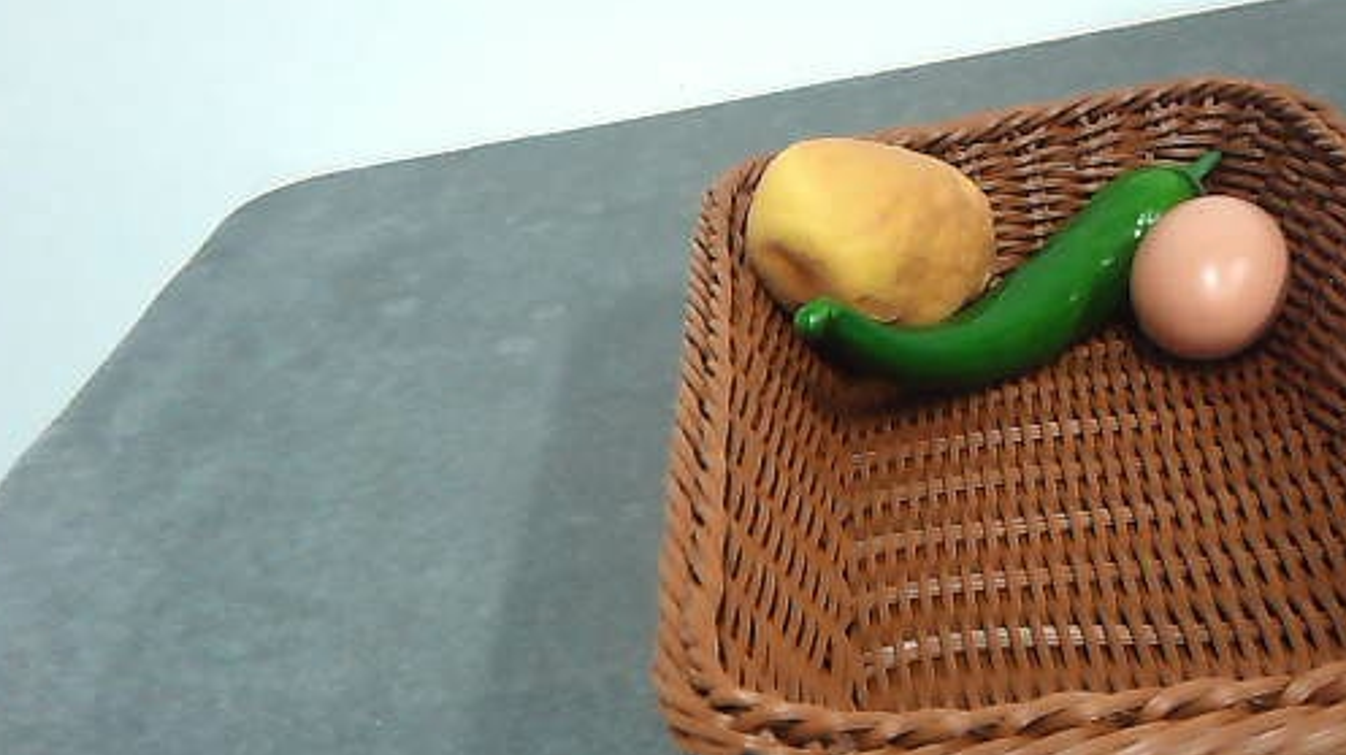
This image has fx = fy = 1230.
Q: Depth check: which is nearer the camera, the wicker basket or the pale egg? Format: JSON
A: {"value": "wicker basket"}
